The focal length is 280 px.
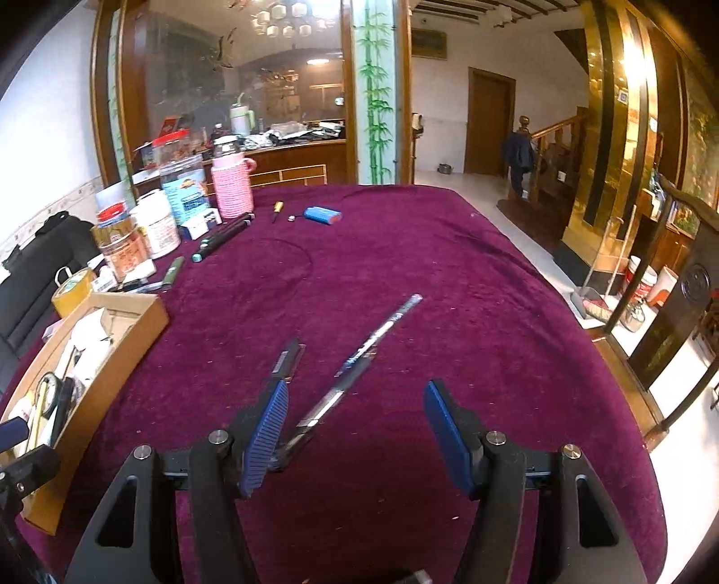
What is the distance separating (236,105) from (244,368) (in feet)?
4.738

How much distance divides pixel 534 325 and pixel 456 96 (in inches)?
189.83

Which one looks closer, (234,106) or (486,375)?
(486,375)

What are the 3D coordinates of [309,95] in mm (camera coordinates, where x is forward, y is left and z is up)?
(1036, 221, 1041)

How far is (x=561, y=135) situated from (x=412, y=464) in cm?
371.2

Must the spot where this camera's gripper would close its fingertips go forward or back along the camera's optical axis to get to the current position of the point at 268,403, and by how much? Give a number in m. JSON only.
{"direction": "back", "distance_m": 0.036}

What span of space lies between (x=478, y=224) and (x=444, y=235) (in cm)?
9.1

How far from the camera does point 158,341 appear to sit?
0.256m

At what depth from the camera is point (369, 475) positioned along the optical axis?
0.159 metres

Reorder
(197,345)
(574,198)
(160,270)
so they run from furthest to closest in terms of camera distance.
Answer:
(574,198) > (160,270) > (197,345)

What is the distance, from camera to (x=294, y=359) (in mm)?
240

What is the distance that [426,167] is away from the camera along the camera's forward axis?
13.224 ft

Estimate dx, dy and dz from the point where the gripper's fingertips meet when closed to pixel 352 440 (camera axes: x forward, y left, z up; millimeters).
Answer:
(51, 3, -56)

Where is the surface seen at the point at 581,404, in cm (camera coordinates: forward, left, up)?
(17.4, -20.4, -8.6)

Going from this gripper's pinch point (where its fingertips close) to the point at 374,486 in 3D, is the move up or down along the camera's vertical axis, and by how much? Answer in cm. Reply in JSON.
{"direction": "down", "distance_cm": 7.9}

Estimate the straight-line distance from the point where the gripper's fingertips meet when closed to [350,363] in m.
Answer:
0.107

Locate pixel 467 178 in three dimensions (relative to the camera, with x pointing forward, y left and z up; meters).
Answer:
(3.862, -1.829, 2.135)

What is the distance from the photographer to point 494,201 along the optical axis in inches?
116.85

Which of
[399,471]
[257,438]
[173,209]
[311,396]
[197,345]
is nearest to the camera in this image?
[257,438]

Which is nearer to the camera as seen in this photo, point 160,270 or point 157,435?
point 157,435

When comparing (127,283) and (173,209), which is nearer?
(127,283)

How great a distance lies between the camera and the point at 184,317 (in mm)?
289

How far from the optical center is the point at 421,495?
0.144m

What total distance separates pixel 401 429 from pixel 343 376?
0.217 ft

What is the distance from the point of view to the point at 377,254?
0.388m

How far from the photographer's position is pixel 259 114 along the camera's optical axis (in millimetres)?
1074

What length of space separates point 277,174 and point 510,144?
262.9cm
